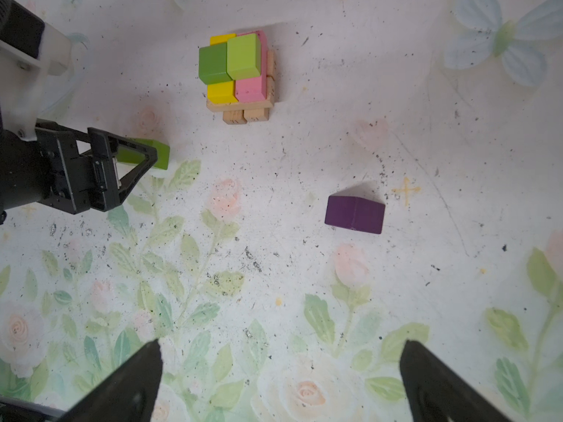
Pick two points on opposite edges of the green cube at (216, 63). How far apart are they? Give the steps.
Real size ~ 2.9 cm
Opposite edges: (198, 67), (226, 62)
Size in pixels = sqrt((226 - 198)**2 + (67 - 62)**2) = 28 px
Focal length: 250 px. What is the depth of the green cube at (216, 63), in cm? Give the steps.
Distance from the camera = focal length * real size / size in pixels = 250 * 2.9 / 28 = 25.9 cm
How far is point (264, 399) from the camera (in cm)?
27.8
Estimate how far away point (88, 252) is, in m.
0.349
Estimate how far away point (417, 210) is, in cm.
24.4
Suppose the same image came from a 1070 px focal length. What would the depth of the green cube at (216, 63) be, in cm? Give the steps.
Distance from the camera = focal length * real size / size in pixels = 1070 * 2.9 / 28 = 110.8 cm
